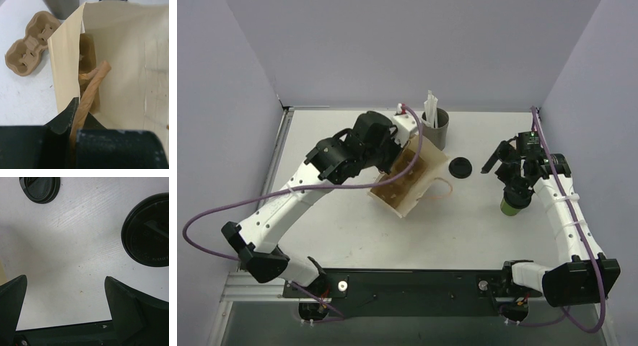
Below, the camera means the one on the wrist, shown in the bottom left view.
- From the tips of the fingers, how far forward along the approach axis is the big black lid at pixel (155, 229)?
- 5.0 cm.
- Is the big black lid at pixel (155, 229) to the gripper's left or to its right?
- Right.
